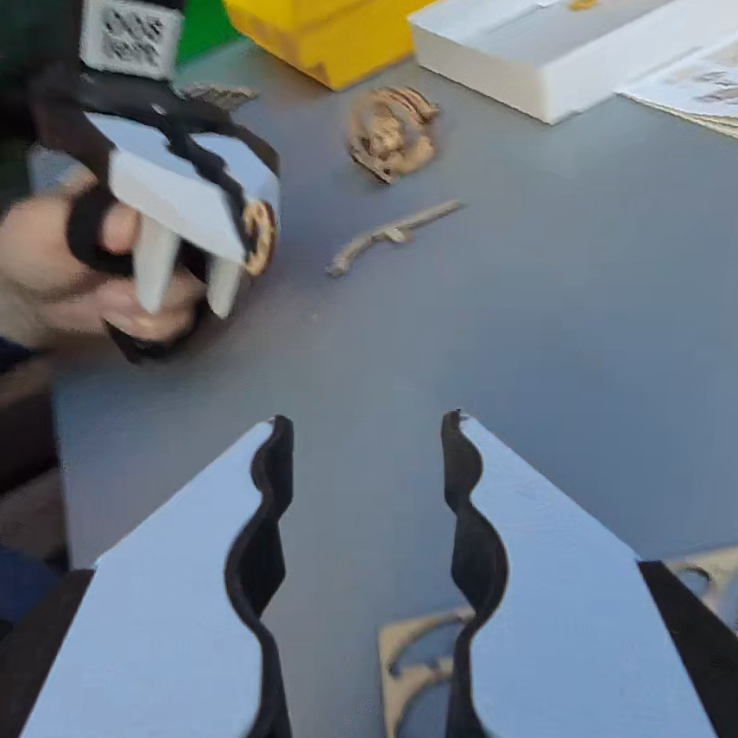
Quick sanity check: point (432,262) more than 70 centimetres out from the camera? no
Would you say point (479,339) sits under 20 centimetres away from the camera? no
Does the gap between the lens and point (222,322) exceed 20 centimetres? yes
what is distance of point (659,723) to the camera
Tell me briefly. Around 6.7 centimetres.
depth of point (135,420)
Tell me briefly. I'd estimate 34.5 centimetres.
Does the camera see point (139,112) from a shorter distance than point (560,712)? no
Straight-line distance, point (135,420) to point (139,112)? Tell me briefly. Roughly 13.6 centimetres.
